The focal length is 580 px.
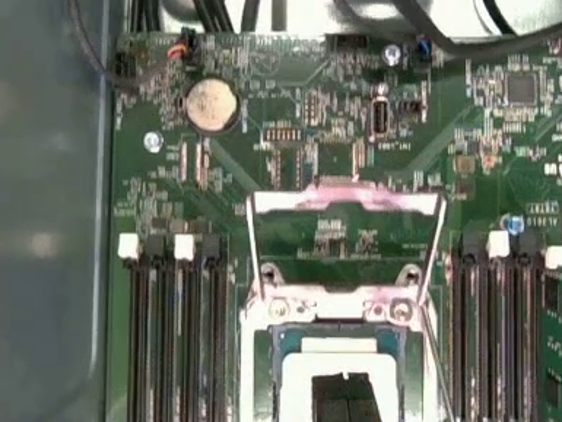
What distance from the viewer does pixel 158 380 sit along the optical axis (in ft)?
0.754

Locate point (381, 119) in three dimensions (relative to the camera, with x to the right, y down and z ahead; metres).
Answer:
(0.038, -0.034, 0.213)

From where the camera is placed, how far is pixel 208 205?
0.231 m

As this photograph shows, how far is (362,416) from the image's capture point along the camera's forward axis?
134mm

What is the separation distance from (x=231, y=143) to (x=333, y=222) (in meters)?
0.051

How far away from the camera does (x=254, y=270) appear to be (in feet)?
0.704

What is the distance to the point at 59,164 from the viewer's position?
193 millimetres

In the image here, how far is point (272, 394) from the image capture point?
0.229 m

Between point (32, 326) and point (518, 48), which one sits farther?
point (518, 48)

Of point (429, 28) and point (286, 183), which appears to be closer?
point (429, 28)

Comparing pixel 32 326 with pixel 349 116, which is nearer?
pixel 32 326

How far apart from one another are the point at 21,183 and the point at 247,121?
0.090m

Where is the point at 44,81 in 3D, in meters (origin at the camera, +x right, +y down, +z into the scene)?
(-0.073, -0.040, 0.180)

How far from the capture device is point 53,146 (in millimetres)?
188

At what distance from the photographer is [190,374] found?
0.229 m

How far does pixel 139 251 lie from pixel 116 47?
8.3 cm

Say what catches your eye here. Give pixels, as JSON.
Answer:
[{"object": "cpu cover", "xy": [343, 197]}]

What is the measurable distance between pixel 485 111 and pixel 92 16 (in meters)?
0.155
